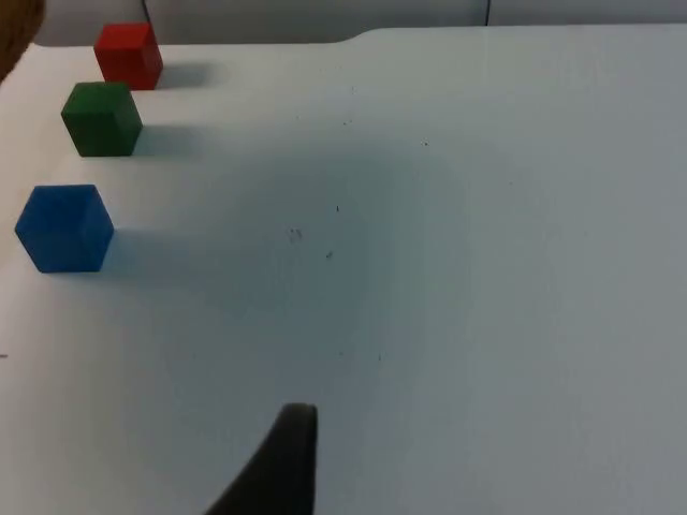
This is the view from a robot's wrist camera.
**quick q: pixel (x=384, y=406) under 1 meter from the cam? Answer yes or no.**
yes

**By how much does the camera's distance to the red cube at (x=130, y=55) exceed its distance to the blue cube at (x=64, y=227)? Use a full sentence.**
Seen from the camera, the red cube at (x=130, y=55) lies further off than the blue cube at (x=64, y=227) by about 0.174 meters.

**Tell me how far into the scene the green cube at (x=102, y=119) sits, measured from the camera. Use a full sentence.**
The estimated depth of the green cube at (x=102, y=119) from the camera is 0.597 meters.

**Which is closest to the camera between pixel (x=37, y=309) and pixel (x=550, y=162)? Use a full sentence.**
Of pixel (x=37, y=309) and pixel (x=550, y=162), the one in front from the camera's view is pixel (x=37, y=309).

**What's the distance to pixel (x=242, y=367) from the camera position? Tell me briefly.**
The camera is separated from pixel (x=242, y=367) by 0.464 meters.

